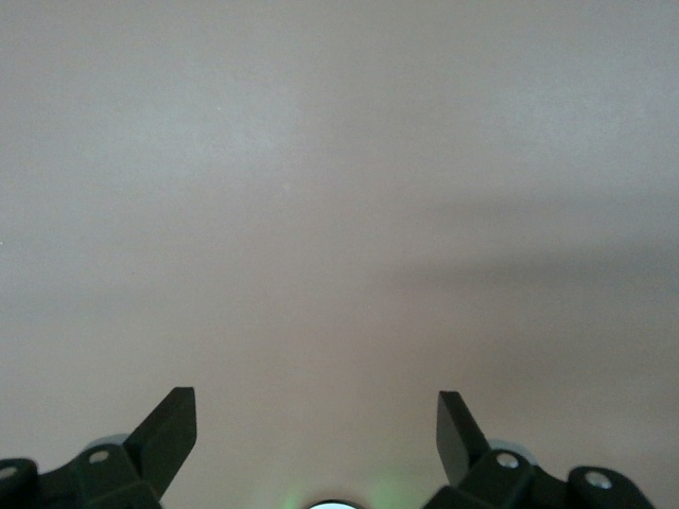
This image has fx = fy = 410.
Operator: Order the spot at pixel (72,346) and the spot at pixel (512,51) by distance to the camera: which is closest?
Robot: the spot at pixel (512,51)
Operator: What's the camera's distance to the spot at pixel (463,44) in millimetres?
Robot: 524 mm
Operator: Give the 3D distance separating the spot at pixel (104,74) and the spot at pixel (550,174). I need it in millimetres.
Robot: 613 mm
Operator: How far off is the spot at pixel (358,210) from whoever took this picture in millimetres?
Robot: 571 mm
